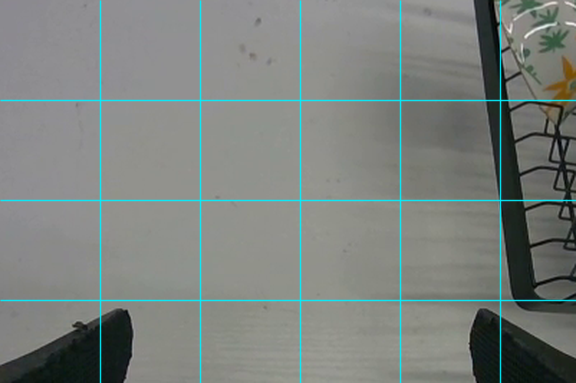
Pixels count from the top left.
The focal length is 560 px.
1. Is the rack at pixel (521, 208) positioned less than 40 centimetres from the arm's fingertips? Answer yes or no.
yes
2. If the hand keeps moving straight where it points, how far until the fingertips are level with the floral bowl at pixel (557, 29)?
The axial distance from the jaws to the floral bowl at pixel (557, 29) is 23.5 centimetres.
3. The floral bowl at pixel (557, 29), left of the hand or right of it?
To bring the tool in line with the floral bowl at pixel (557, 29), nudge it right.
